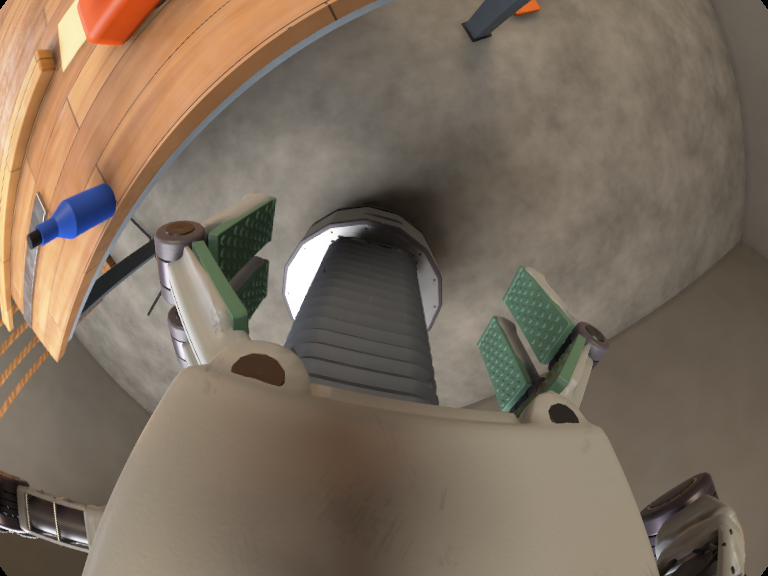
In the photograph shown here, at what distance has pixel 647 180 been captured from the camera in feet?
3.108

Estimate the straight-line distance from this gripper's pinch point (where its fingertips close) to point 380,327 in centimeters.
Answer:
44.3

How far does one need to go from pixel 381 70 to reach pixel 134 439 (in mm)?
3558

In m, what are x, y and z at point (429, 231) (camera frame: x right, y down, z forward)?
(0.188, -0.233, 1.154)

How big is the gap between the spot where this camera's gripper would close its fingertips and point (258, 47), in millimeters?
281

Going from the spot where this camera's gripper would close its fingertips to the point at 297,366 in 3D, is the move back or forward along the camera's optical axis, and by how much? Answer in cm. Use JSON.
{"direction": "back", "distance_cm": 8.8}

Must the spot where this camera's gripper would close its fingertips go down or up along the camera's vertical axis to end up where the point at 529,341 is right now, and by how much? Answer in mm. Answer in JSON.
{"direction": "down", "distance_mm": 26}

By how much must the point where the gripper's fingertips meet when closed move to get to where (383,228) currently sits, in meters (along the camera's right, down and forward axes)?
(-0.004, -0.183, 0.756)

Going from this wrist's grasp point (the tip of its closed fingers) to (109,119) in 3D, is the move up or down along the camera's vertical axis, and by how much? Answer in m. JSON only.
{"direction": "up", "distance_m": 0.226}

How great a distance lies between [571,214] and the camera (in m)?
1.083

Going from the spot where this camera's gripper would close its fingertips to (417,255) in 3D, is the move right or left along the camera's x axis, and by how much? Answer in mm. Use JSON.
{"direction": "right", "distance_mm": 107}

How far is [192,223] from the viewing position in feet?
0.229

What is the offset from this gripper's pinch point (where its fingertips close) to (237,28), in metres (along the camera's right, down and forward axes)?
(-0.156, -0.267, 0.053)

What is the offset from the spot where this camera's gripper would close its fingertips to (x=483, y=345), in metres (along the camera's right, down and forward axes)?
(0.049, 0.034, 0.012)

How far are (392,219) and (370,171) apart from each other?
0.238 metres

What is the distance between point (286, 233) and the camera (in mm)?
1163

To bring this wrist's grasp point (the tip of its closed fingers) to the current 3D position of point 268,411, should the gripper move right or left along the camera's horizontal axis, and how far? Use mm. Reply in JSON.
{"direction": "left", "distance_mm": 17}

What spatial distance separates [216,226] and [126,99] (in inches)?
14.92

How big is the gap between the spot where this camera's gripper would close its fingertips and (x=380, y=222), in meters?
0.785

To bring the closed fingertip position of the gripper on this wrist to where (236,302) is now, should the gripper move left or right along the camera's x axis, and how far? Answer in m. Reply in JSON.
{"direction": "left", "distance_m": 0.031}
